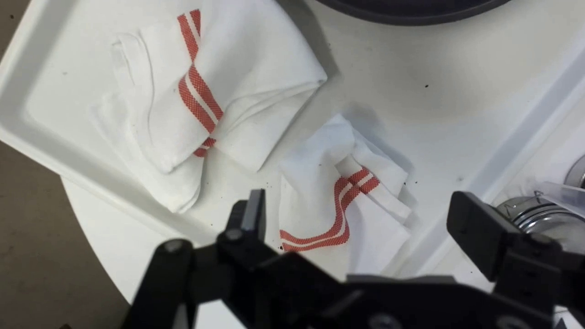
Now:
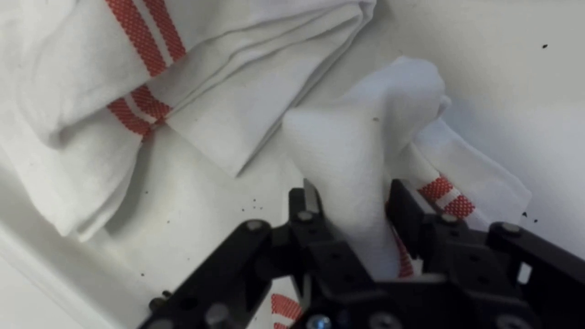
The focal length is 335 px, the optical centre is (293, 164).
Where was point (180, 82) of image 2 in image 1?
[221, 126]
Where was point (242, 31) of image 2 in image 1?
[253, 96]
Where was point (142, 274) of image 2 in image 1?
[211, 224]
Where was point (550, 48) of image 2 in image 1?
[431, 87]
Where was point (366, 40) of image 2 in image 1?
[324, 88]
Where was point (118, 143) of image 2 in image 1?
[195, 166]
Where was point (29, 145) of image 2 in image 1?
[146, 169]
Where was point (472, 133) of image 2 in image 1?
[385, 138]
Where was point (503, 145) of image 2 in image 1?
[402, 144]
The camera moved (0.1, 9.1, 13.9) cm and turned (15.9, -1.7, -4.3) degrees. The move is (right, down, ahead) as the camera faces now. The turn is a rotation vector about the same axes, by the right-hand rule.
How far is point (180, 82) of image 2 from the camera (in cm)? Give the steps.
In image 1: (221, 126)
Lens distortion: small
Without the rotation = (221, 126) rotated by (-15.9, 1.7, 4.3) degrees = (231, 215)
Disparity in y = 215 - 82 = 133 px
Pixels from centre = 215 - 164 = 51 px
Depth = (focal length * move down - pixels from centre * move ahead) / disparity = (335 * 9.1 - 51 * 13.9) / 133 = (3048.5 - 708.9) / 133 = 2339.6 / 133 = 17.6 cm
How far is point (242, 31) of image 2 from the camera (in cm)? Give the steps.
In image 1: (253, 96)
Lens distortion: small
Without the rotation = (253, 96) rotated by (-15.9, 1.7, 4.3) degrees = (265, 188)
Disparity in y = 188 - 31 = 157 px
Pixels from centre = 188 - 164 = 24 px
Depth = (focal length * move down - pixels from centre * move ahead) / disparity = (335 * 9.1 - 24 * 13.9) / 157 = (3048.5 - 333.6) / 157 = 2714.9 / 157 = 17.3 cm
